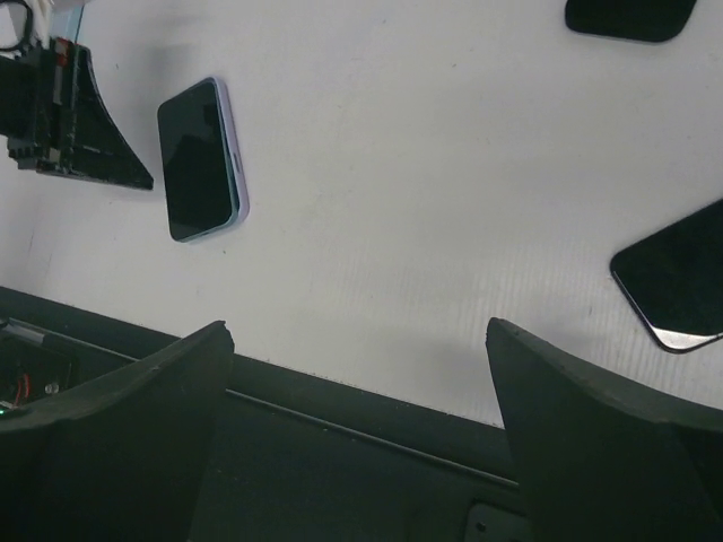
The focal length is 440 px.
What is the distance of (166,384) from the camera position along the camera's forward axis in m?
0.098

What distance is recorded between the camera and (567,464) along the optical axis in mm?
90

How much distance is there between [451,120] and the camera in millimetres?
339

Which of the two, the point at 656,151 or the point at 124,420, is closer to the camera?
the point at 124,420

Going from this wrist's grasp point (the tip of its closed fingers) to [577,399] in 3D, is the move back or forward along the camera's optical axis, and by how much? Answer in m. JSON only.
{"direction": "back", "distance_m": 0.064}

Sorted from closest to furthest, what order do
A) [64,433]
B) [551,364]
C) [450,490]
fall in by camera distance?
1. [64,433]
2. [551,364]
3. [450,490]

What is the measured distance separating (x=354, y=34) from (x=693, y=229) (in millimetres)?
304

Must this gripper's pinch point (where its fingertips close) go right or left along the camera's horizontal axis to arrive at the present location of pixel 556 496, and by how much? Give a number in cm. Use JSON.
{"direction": "right", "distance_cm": 4.5}

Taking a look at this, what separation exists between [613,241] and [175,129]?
40.0 cm

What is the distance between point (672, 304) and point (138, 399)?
29.3cm

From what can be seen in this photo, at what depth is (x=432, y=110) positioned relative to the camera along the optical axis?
0.346 meters

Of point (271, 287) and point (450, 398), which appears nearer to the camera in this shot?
point (450, 398)

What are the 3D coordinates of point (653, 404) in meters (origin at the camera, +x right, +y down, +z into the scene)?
(0.051, 0.023, 0.075)

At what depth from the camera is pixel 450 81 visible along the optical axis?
34.3 centimetres

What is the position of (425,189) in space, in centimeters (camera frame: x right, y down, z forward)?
(5.0, -6.4, 34.1)

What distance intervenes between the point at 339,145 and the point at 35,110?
23.2cm

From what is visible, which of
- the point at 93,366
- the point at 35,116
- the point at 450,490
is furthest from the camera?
the point at 93,366

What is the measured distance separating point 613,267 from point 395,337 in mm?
157

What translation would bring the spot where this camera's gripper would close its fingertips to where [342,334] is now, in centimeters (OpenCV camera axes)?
(-1.4, 3.3, 20.3)

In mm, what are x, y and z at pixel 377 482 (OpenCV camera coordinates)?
(12, 158, 322)

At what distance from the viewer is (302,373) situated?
360mm

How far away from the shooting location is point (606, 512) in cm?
7.6

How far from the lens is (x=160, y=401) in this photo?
0.096m

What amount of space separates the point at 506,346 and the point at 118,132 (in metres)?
0.393

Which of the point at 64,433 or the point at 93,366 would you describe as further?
the point at 93,366

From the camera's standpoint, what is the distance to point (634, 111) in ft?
0.949

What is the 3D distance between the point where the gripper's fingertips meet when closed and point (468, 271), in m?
0.190
